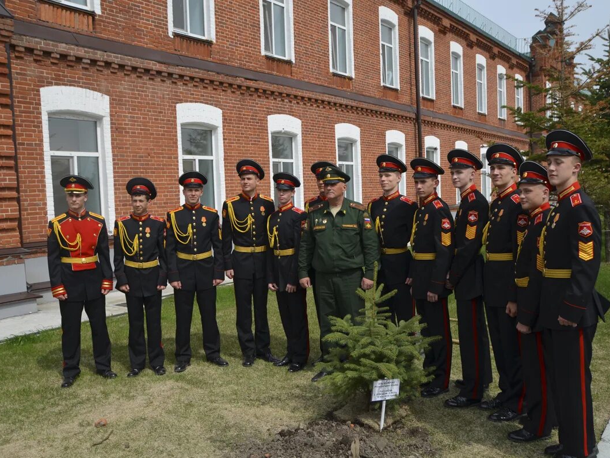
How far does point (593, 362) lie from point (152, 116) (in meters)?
8.46

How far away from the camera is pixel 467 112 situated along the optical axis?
22609mm

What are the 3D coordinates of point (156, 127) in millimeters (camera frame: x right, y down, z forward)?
(-2891, -1977, 10462)

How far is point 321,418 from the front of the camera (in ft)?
14.8

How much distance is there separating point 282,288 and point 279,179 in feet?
4.15

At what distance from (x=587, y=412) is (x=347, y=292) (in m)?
2.40

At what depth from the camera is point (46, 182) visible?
8977mm

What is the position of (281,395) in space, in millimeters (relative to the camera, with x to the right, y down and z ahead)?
(-225, 1606, 5157)

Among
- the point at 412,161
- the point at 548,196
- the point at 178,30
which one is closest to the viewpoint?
the point at 548,196

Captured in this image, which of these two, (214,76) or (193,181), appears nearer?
(193,181)

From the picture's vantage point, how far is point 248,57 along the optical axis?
1209cm

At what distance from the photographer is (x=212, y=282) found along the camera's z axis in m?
6.13

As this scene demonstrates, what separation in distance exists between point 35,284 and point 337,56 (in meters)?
9.92

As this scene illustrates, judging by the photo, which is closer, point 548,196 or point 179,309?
point 548,196

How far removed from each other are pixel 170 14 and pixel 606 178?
9.65 meters

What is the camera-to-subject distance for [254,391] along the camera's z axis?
5302 millimetres

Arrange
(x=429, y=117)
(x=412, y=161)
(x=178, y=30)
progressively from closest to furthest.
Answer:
(x=412, y=161)
(x=178, y=30)
(x=429, y=117)

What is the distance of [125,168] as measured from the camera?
10009mm

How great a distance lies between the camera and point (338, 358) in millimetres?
4441

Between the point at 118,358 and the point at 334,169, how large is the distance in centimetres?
352

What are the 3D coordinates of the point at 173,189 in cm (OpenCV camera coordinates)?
(-264, -79, 1076)

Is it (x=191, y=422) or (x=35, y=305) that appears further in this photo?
(x=35, y=305)

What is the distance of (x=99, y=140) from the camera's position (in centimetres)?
980
